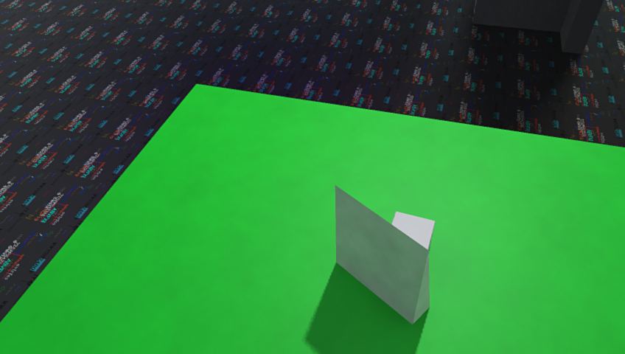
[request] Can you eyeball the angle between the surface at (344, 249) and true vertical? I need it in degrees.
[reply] 0
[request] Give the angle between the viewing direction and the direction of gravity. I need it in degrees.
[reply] 45
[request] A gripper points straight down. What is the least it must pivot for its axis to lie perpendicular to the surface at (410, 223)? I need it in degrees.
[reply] 0
